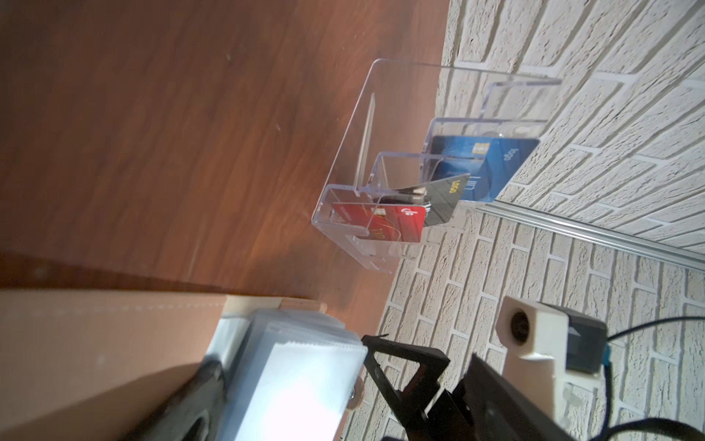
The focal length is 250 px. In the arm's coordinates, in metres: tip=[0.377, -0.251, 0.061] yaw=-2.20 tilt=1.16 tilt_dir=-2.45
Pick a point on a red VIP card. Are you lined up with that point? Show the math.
Red VIP card: pixel (393, 222)
Where the gripper would land if lowered vertically: (253, 320)
Offset right in the image ≈ 0.087 m
Offset up in the image ≈ 0.000 m
Image right, in the arm's axes = (cos(yaw), sin(yaw)) = (cos(-2.20), sin(-2.20)) = (-0.589, -0.808)
Image up, in the arm's axes = (-sin(yaw), cos(yaw)) = (0.808, -0.589)
Move = offset right × image right + offset up × image up = 0.087 × (-0.589, -0.808) + 0.000 × (0.808, -0.589) = (-0.051, -0.070) m
New position = tip + move = (0.377, -0.251) + (-0.051, -0.070) = (0.326, -0.321) m
Length of the move = √((-0.051)² + (-0.070)²) = 0.087 m
Lined up (within 0.02 m)? 0.087 ≥ 0.02, so no
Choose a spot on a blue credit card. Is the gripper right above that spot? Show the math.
Blue credit card: pixel (505, 152)
Where the gripper would land if lowered vertically: (253, 320)
Offset right in the image ≈ 0.120 m
Offset up in the image ≈ 0.040 m
Image right, in the arm's axes = (cos(yaw), sin(yaw)) = (cos(-2.20), sin(-2.20)) = (-0.589, -0.808)
Image up, in the arm's axes = (-sin(yaw), cos(yaw)) = (0.808, -0.589)
Move = offset right × image right + offset up × image up = 0.120 × (-0.589, -0.808) + 0.040 × (0.808, -0.589) = (-0.038, -0.121) m
New position = tip + move = (0.377, -0.251) + (-0.038, -0.121) = (0.339, -0.372) m
Length of the move = √((-0.038)² + (-0.121)²) = 0.127 m
Lined up (within 0.02 m)? 0.127 ≥ 0.02, so no
